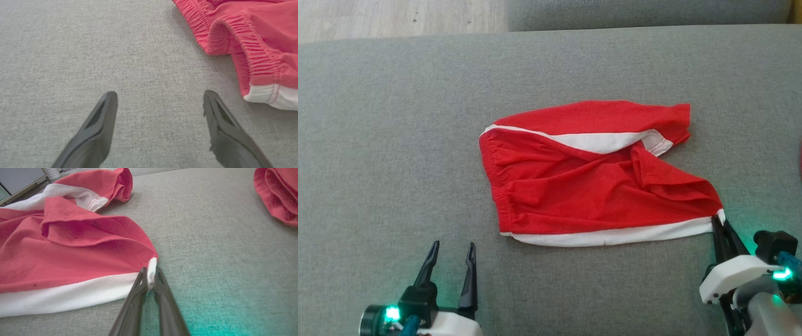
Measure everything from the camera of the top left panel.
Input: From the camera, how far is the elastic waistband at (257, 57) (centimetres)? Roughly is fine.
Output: Approximately 13 centimetres.
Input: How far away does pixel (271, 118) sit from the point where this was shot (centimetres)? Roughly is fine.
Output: Roughly 14 centimetres from the viewpoint.
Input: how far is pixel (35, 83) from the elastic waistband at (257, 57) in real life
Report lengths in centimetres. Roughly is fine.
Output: I get 16 centimetres.
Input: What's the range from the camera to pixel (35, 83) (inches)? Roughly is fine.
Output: I'd estimate 7 inches.
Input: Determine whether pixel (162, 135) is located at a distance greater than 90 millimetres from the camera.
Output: yes
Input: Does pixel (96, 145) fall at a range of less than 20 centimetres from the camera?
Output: yes
